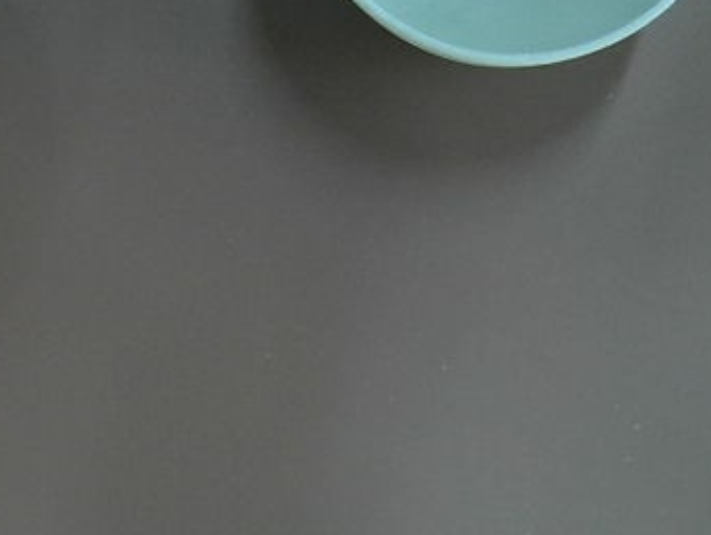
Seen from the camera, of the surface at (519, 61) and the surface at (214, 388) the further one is the surface at (214, 388).
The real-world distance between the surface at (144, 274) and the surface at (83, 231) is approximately 2.5 centimeters.
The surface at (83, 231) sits 33.8 centimeters from the camera.
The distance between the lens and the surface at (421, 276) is 33.4 centimeters.
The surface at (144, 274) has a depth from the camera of 33.7 centimeters.
